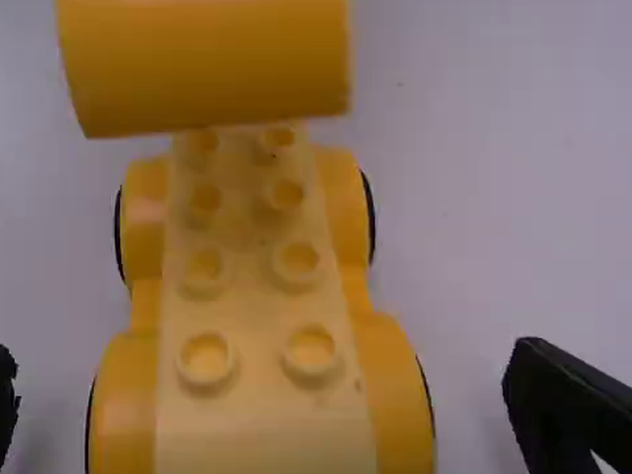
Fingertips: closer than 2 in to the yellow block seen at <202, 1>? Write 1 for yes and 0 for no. 0
